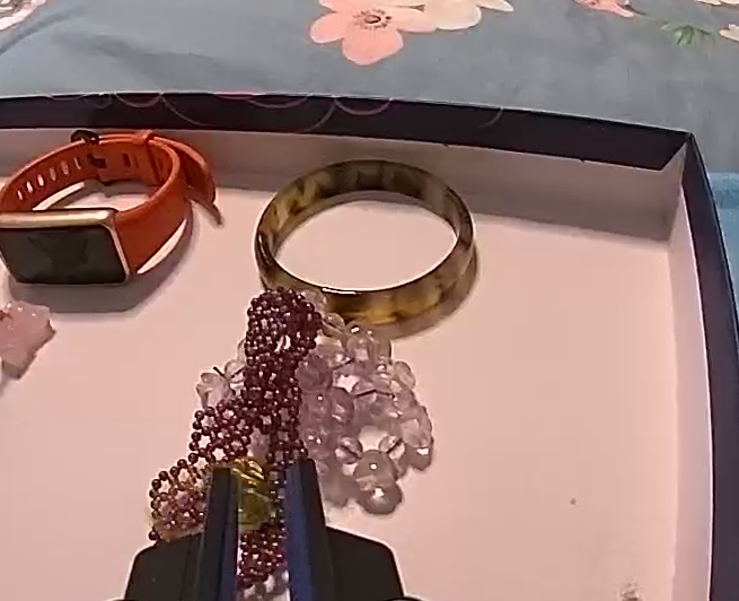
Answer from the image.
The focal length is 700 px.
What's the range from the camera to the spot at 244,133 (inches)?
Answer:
9 in
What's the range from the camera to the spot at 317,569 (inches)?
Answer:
4 in
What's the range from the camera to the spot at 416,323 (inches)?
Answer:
7 in
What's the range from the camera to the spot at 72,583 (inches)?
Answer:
5 in
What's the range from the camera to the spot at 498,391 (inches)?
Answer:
6 in
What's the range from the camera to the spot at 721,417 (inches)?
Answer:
5 in
